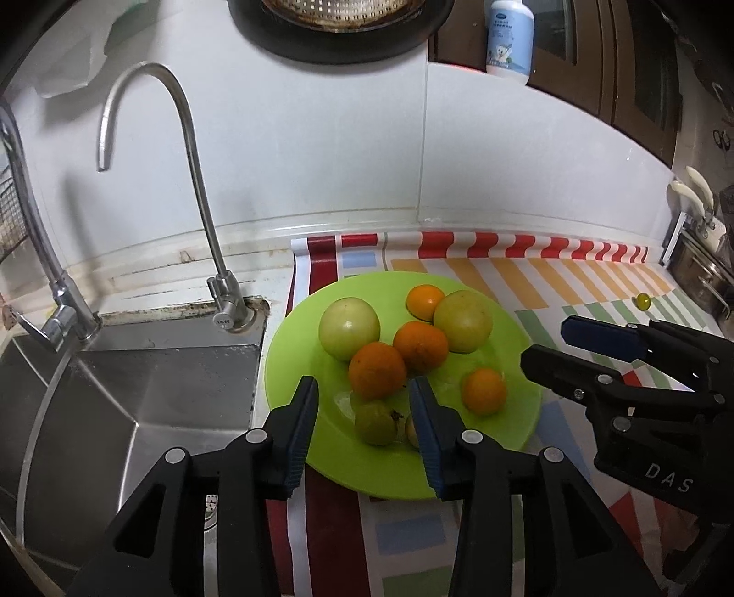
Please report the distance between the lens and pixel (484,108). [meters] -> 0.246 m.
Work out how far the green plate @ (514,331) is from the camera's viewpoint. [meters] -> 0.231 m.
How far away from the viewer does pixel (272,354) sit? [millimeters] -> 212 mm.
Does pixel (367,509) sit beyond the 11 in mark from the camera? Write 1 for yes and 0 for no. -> 0
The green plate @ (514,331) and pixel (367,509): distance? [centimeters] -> 19.2 cm.
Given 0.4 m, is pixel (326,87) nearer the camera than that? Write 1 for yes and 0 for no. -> 1
